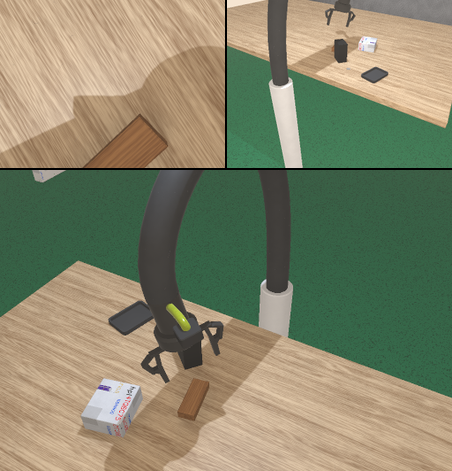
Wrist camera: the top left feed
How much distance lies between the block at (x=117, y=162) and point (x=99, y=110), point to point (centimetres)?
Close to 5.4 cm.
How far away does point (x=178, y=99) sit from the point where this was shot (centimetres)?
That's 28.4 cm.
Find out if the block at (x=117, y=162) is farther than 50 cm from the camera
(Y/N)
N
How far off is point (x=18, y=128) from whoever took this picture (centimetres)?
The camera is 30.7 cm from point (x=18, y=128).
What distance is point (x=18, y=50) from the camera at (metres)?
Looks like 0.302 m.
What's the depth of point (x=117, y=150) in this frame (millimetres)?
I'd estimate 272 mm.
